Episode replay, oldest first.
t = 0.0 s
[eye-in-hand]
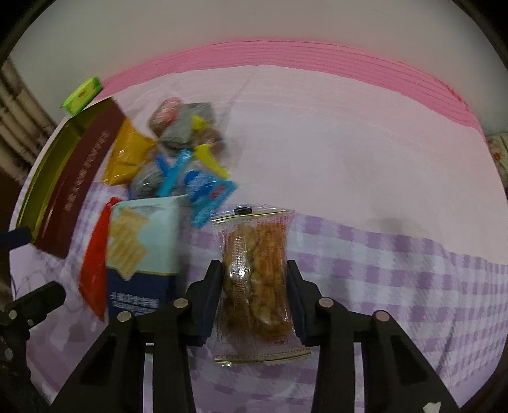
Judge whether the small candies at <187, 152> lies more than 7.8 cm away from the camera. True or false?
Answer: true
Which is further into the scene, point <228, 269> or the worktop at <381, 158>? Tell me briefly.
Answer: The worktop at <381, 158>, by depth.
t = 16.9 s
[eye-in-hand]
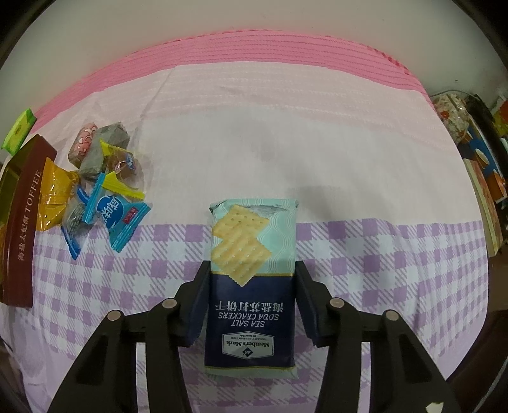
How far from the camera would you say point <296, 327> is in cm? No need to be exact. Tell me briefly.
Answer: It's 11 cm away.
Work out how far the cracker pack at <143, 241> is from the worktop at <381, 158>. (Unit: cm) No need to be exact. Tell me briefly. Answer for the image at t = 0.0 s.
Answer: Close to 21 cm.
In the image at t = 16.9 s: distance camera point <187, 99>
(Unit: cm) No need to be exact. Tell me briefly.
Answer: It's roughly 18 cm from the lens.
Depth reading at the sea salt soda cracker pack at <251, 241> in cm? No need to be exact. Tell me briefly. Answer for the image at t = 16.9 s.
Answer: Close to 11 cm.
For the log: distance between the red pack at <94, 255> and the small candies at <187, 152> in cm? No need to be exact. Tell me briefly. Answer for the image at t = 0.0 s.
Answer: Somewhere around 12 cm.
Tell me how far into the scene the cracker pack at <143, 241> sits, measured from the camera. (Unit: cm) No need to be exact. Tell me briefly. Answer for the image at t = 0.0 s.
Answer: Estimated at 11 cm.
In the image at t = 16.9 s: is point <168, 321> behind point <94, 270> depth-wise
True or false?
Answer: false
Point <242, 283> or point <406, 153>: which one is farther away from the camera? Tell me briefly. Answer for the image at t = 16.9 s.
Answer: Point <406, 153>, it's more distant.
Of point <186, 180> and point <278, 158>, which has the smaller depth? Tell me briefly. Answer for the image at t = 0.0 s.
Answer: Point <186, 180>, it seems.
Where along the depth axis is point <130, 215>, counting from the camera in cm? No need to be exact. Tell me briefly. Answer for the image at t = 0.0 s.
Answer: I'd say 11 cm.
